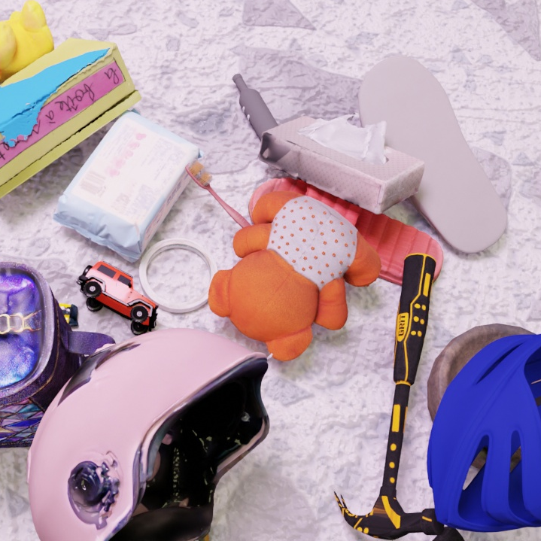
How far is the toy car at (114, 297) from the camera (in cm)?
77.5
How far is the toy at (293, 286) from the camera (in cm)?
77.0
